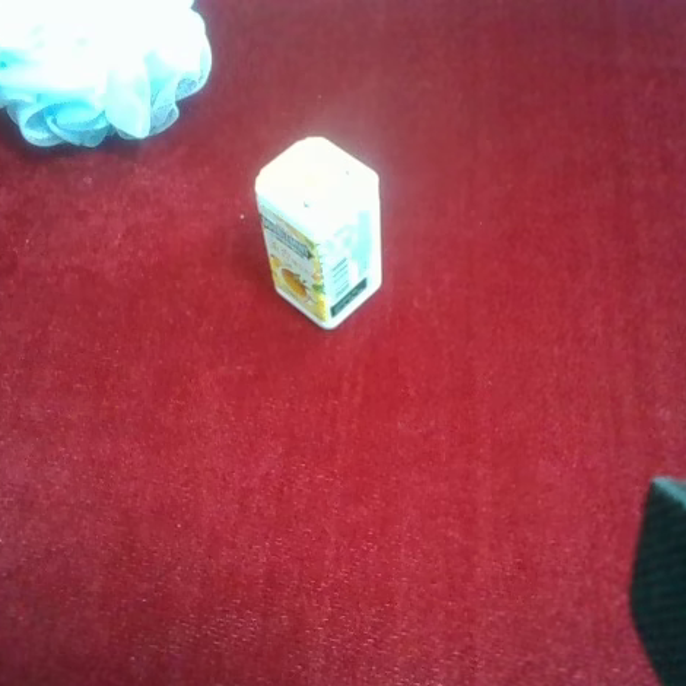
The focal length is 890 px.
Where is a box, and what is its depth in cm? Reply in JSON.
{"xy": [315, 193], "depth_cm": 37.8}
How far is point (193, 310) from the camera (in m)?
0.446
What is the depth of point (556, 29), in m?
0.534
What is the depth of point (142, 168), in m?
0.500
